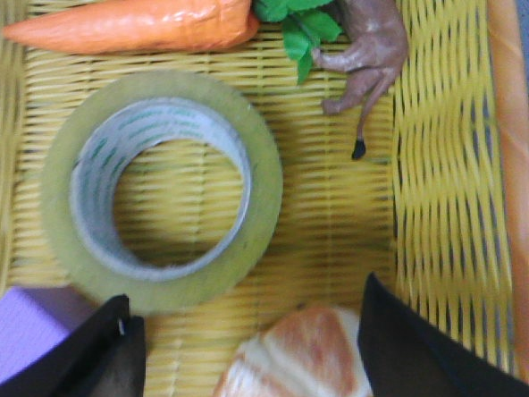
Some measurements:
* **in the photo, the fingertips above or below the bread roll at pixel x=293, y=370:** above
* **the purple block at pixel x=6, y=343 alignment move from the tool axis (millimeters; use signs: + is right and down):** [-95, 41]
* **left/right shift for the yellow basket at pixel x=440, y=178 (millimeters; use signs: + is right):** 95
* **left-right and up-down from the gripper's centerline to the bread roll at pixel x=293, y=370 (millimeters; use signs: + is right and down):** [19, 59]
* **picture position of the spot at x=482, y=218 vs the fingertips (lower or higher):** higher
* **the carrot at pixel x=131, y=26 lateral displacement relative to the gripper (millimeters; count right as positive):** -62
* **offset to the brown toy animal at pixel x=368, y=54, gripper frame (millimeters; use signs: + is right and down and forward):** [65, -62, 153]
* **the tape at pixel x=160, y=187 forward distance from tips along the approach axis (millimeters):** 142
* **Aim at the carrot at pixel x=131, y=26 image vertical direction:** up
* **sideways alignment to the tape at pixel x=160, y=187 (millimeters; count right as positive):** -50
